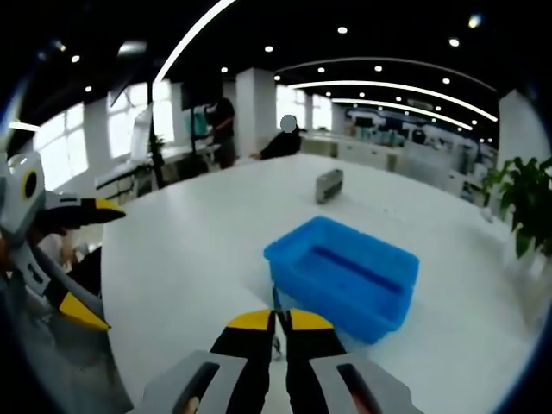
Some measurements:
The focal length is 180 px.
The image puts the spot at [203, 191] at a depth of 21.9 in.
The image puts the spot at [356, 183] at a depth of 24.3 in.
The image puts the spot at [154, 278] at a depth of 9.0 in.
The image puts the spot at [409, 294] at a depth of 5.7 in.
The image puts the spot at [178, 140] at a depth of 136.6 in.
The image puts the spot at [222, 166] at a depth of 95.9 in.
Taking depth into account, the spot at [203, 290] and the spot at [203, 191] are 16.2 in apart.
